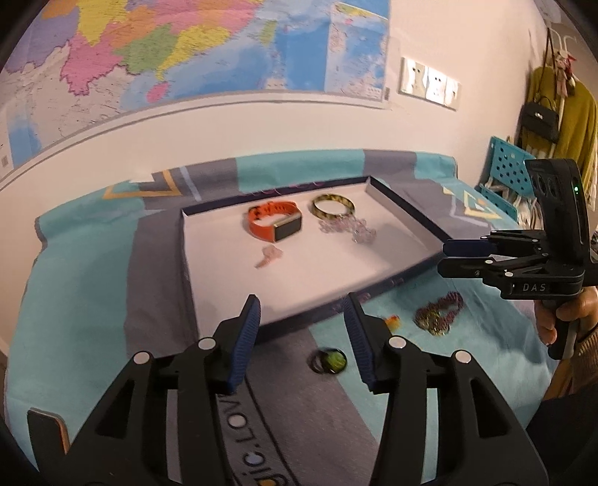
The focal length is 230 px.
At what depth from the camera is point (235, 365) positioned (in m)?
0.070

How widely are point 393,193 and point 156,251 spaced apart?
1.106 ft

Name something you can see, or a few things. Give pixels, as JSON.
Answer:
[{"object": "cloth", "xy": [86, 299]}, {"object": "green ring", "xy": [329, 361]}]

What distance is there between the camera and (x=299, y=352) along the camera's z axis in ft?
0.551

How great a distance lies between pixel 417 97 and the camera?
0.403m

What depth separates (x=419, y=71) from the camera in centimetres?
35.5

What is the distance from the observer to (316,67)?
306 mm

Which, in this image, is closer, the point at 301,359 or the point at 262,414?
the point at 262,414

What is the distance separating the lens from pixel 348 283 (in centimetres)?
22.5

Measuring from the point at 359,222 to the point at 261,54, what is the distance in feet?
0.985

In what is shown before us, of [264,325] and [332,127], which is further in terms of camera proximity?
[332,127]

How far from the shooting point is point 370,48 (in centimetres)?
30.4

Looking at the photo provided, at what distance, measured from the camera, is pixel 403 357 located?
0.216ft

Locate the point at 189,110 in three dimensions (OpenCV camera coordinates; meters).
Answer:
(-0.170, -0.200, 0.279)

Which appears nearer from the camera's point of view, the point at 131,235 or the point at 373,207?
the point at 131,235

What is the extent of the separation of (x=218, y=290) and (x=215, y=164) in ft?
0.744

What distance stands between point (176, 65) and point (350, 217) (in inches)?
13.51

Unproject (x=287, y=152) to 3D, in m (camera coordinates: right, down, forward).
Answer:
(-0.024, -0.157, 0.386)
